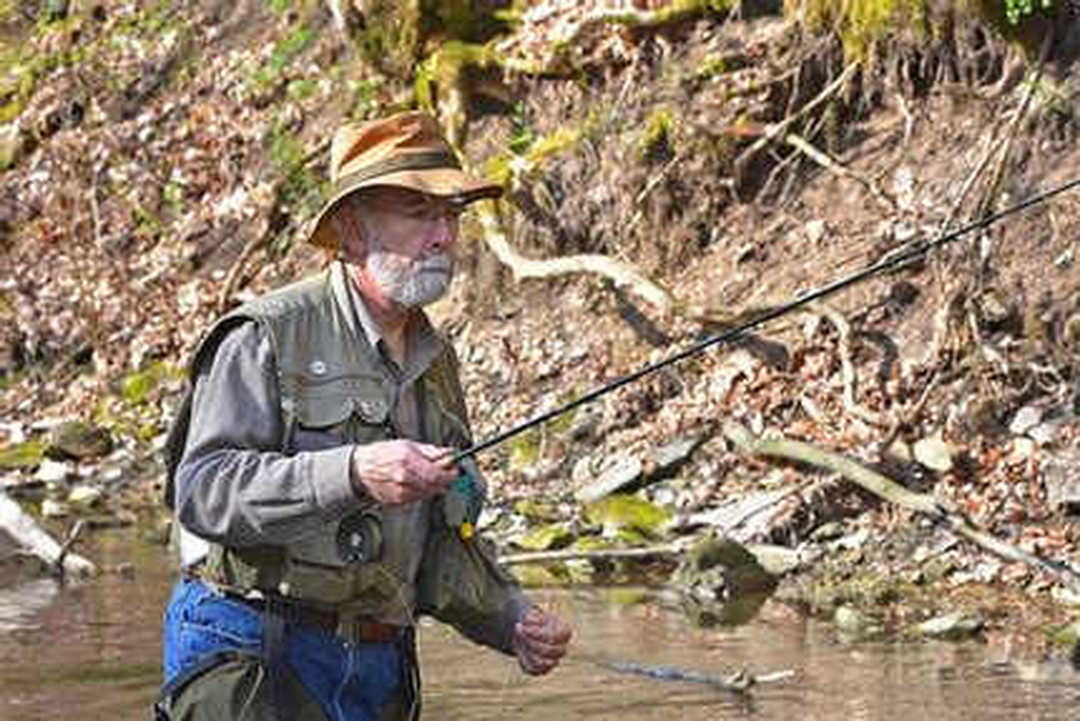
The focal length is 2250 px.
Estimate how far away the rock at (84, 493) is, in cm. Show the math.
Opposite edges: (67, 495), (104, 495)
Real size ≈ 22.1 cm
Size in the image = 104 − 67 = 37 px
Distance = focal length × real size ÷ size in the image = 2250 × 22.1 ÷ 37 = 1343.9 cm
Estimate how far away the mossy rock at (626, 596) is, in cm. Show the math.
Opposite edges: (607, 595), (649, 595)
Real size ≈ 19.0 cm
Size in the image = 649 − 607 = 42 px
Distance = focal length × real size ÷ size in the image = 2250 × 19.0 ÷ 42 = 1017.9 cm
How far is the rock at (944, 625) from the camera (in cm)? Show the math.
Opposite edges: (914, 626), (984, 626)
Real size ≈ 28.2 cm
Size in the image = 984 − 914 = 70 px
Distance = focal length × real size ÷ size in the image = 2250 × 28.2 ÷ 70 = 906.4 cm
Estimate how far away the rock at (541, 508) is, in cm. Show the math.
Opposite edges: (513, 508), (559, 506)
Real size ≈ 23.9 cm
Size in the image = √((559 − 513)² + (508 − 506)²) = 46 px
Distance = focal length × real size ÷ size in the image = 2250 × 23.9 ÷ 46 = 1169.0 cm
